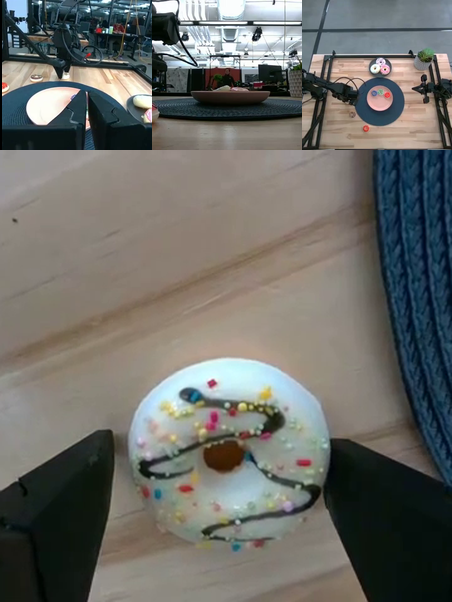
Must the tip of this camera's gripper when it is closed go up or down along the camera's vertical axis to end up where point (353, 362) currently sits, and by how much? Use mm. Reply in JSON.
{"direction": "up", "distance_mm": 24}

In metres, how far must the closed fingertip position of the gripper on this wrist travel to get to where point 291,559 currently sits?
0.045

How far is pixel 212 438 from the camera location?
0.088 metres

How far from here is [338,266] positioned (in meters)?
0.096

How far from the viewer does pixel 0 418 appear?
10.0 cm

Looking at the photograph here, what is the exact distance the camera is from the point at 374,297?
0.327 ft

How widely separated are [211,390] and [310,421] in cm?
2.3

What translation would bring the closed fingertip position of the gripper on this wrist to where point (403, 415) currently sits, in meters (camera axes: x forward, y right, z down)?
(0.001, 0.047, -0.010)

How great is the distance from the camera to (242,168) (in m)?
0.085

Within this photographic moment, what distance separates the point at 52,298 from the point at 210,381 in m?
0.042

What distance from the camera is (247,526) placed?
0.319 ft

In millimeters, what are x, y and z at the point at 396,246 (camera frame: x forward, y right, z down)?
(91, 36, -28)

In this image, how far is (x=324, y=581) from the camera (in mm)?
130

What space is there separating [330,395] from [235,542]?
0.144ft

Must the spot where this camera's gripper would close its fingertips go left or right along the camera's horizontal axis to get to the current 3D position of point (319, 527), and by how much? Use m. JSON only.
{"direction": "right", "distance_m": 0.029}

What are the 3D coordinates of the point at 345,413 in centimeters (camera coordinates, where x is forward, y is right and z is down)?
(10.9, 3.1, 1.0)

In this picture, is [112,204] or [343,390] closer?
[112,204]

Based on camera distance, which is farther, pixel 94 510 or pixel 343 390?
pixel 343 390

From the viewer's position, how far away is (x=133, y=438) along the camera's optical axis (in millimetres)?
91

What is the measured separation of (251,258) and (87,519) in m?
0.066

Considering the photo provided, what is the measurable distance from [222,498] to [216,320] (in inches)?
1.67

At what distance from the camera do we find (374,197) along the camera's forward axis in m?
0.090

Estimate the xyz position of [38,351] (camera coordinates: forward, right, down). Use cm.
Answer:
(9.5, -4.6, -0.6)

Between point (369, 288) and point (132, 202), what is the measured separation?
0.057 m
